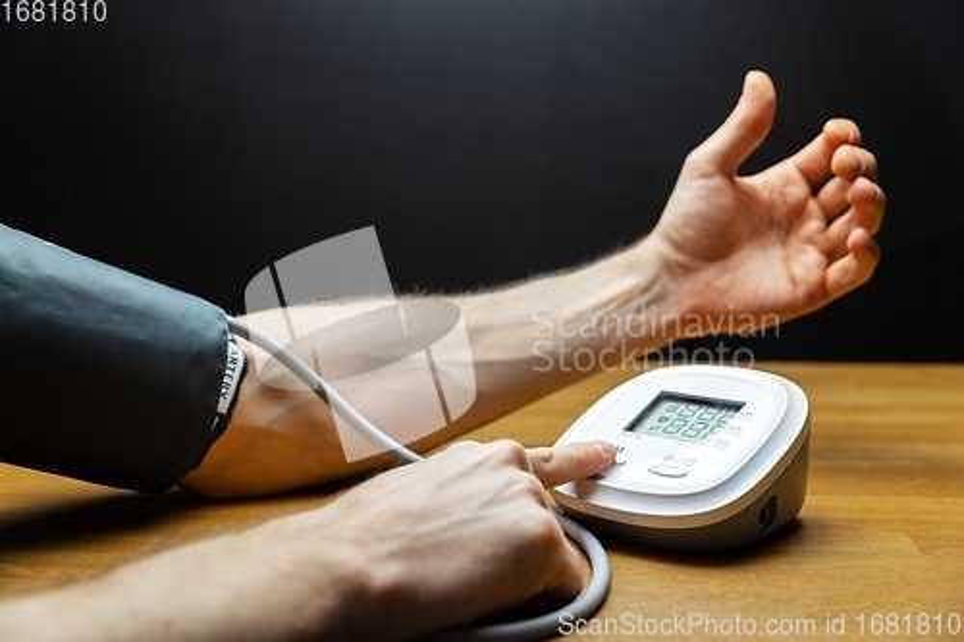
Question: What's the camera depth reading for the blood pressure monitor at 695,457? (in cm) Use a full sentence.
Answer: The range from the camera to the blood pressure monitor at 695,457 is 76.2 centimeters.

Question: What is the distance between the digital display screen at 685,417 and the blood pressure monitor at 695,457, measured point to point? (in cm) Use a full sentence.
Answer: distance from the digital display screen at 685,417 to the blood pressure monitor at 695,457 is roughly 4.4 centimeters

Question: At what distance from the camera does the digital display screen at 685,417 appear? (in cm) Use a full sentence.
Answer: The scene depth at the digital display screen at 685,417 is 80.2 centimeters.

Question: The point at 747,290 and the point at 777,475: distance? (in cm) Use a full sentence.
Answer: The distance separating the point at 747,290 and the point at 777,475 is roughly 21.7 centimeters.

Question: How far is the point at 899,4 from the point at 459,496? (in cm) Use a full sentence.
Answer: Taking depth into account, the point at 899,4 and the point at 459,496 are 66.1 centimeters apart.

